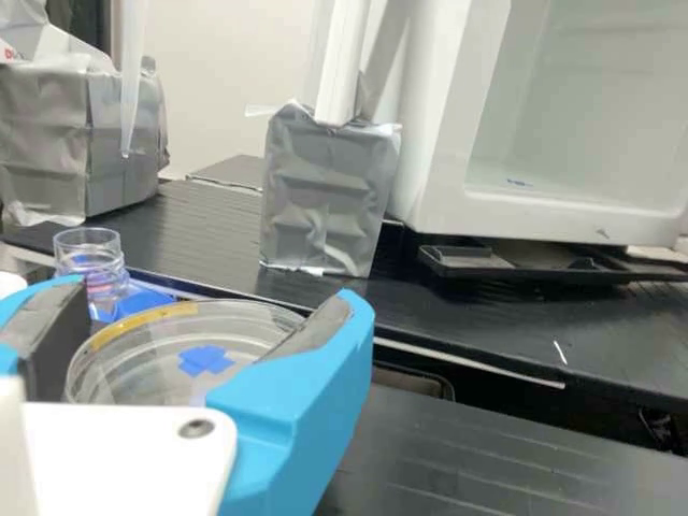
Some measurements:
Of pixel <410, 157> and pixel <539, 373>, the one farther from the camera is pixel <410, 157>.
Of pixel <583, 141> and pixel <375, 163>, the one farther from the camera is pixel <583, 141>.
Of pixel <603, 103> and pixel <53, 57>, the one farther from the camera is pixel <603, 103>.
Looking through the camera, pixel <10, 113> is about 14.9 inches away.
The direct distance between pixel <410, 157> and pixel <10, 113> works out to 12.7 inches.
